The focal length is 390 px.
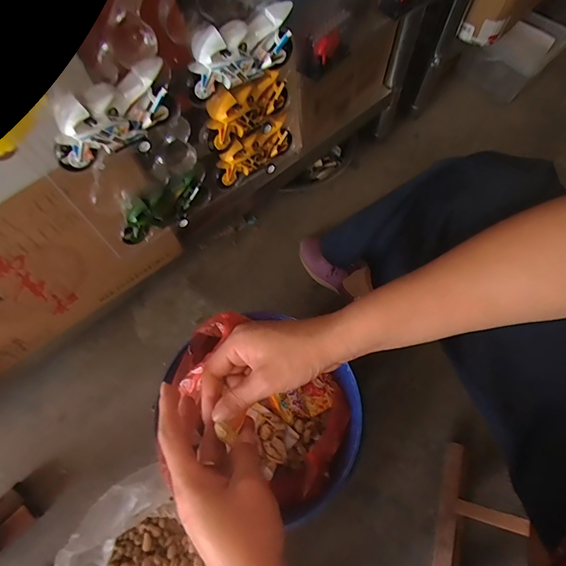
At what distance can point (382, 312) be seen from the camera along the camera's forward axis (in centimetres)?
29.1

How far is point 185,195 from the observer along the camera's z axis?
0.448 m

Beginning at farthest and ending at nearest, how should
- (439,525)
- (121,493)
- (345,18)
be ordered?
(439,525)
(121,493)
(345,18)

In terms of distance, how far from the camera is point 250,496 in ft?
0.830

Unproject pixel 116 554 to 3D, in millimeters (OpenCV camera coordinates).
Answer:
(-271, 442, 634)

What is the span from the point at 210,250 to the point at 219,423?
589 millimetres

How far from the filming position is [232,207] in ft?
2.825

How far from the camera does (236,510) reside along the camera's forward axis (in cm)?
24.6

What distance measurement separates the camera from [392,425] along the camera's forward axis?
68.9 centimetres

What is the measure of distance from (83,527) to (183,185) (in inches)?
18.68

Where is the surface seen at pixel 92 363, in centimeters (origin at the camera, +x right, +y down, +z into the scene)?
(-37.2, 15.8, 76.7)

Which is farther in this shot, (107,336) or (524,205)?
(107,336)

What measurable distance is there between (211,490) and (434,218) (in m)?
0.303

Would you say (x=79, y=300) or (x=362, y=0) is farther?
(x=79, y=300)

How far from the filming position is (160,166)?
42.0 cm

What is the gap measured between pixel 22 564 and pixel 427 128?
1.228 metres

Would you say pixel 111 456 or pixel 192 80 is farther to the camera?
pixel 111 456

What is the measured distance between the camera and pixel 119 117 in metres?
0.326

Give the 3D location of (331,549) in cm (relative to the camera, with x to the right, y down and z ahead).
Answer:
(8.2, 44.9, 65.1)

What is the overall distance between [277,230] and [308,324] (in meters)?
0.582

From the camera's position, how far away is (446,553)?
0.609 m

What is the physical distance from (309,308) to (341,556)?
441 mm

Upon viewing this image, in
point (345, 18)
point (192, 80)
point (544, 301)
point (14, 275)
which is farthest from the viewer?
point (14, 275)
